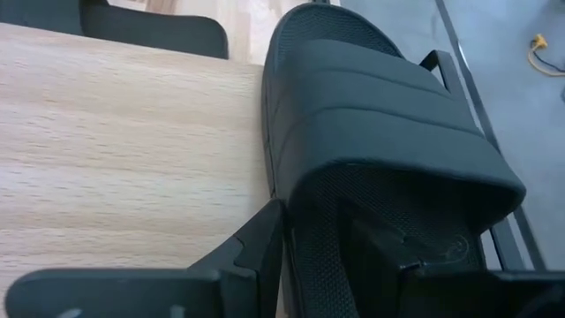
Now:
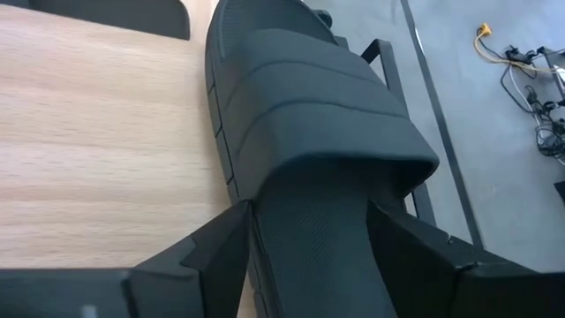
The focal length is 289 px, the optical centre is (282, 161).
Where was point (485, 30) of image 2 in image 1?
[540, 42]
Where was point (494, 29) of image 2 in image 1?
[550, 41]
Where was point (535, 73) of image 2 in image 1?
out of view
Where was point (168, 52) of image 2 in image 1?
[206, 71]
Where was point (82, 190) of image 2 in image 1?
[112, 217]
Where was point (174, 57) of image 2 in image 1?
[212, 76]
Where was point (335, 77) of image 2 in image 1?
[390, 91]
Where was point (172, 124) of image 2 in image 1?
[208, 147]
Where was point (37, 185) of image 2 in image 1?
[68, 212]
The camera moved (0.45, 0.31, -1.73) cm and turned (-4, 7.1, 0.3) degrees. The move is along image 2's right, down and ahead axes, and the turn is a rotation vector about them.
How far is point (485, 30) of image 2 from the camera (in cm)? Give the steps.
In image 1: (540, 42)
Lens distortion: small
Corrected for the turn = (540, 42) rotated by (4, -7.1, -0.3) degrees = (488, 29)
Shift in x = 488 − 485 = 3 px, too small to triangulate
Depth ≈ 242.3 cm
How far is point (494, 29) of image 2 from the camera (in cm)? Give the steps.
In image 1: (550, 41)
Lens distortion: small
Corrected for the turn = (550, 41) rotated by (4, -7.1, -0.3) degrees = (496, 29)
Shift in x = 496 − 494 = 2 px, too small to triangulate
Depth ≈ 250.1 cm
